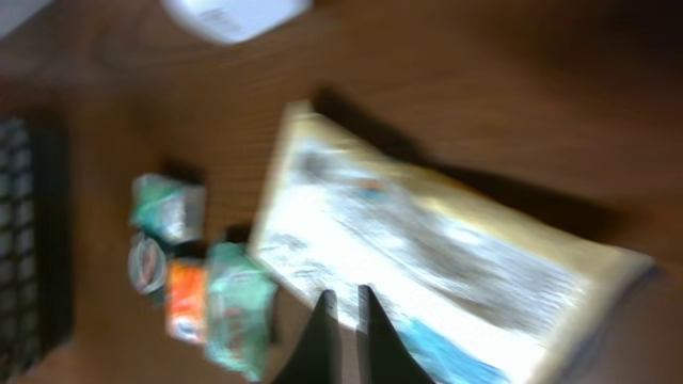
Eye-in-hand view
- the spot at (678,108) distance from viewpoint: 0.164 metres
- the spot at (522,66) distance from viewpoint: 0.196 metres
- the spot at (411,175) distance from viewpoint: 0.203 metres
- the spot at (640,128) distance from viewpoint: 0.171 metres
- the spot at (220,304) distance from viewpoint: 0.282 metres
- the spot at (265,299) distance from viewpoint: 0.285 metres
